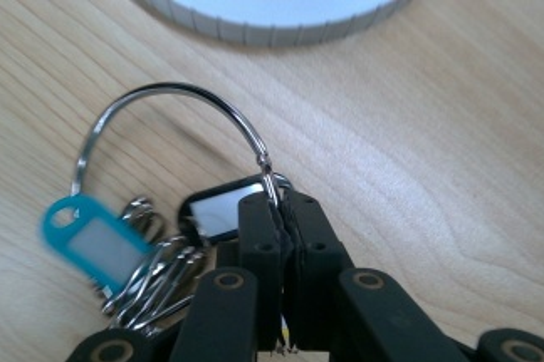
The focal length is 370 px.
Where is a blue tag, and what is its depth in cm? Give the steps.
Location: (94, 240)
Edges: (74, 263), (111, 213)
Apparent size = √((111 - 74)² + (263 - 213)²) = 62 px
Physical size ≈ 2.1 cm
Distance = focal length · physical size / apparent size = 370 · 2.1 / 62 = 12.5 cm
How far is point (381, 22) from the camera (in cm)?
14.9
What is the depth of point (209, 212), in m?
0.14
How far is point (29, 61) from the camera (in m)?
0.15
